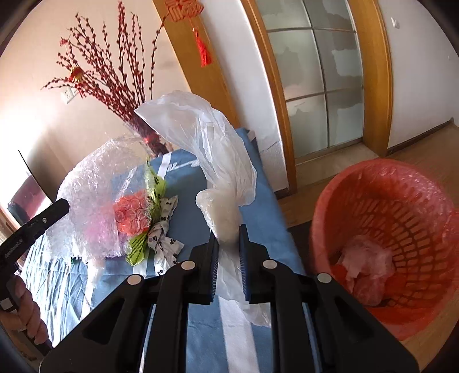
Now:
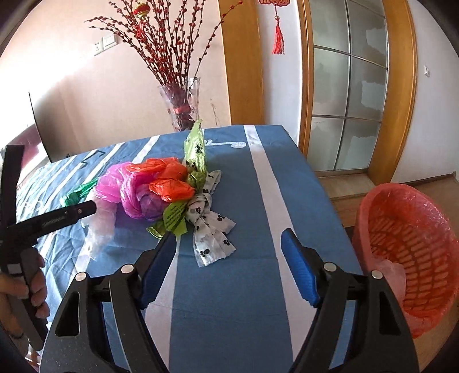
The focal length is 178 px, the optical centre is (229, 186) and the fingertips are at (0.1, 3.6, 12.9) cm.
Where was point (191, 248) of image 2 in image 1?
[153, 270]
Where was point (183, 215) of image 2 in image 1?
[143, 244]
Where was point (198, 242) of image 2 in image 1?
[156, 264]
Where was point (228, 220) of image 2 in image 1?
[178, 242]
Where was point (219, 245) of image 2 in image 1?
[169, 265]
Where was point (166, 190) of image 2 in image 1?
[127, 227]
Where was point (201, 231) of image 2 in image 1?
[158, 255]
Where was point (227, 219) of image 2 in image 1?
[177, 242]
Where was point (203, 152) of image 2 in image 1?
[161, 182]
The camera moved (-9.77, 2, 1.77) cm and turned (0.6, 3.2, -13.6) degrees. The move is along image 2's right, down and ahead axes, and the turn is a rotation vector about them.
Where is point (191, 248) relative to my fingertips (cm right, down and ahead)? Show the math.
Same point in image 1: (153, 270)
Lens distortion: too large to triangulate
Depth ≈ 18.6 cm
Right of the camera ≈ -4.2 cm
Down from the camera ≈ 6.9 cm
From the fingertips = (right, down, depth) - fingertips = (-4.2, 6.9, 18.6) - (0.1, 3.6, 12.9) = (-4.3, 3.3, 5.7) cm
Is that point where the fingertips would close? no
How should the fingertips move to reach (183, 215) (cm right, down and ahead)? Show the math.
Same point in image 1: (143, 244)
Lens distortion: too large to triangulate
Depth ≈ 19.7 cm
Right of the camera ≈ -5.3 cm
Down from the camera ≈ 3.3 cm
From the fingertips = (right, down, depth) - fingertips = (-5.3, 3.3, 19.7) - (0.1, 3.6, 12.9) = (-5.4, -0.3, 6.8) cm
Is that point where the fingertips would close? no
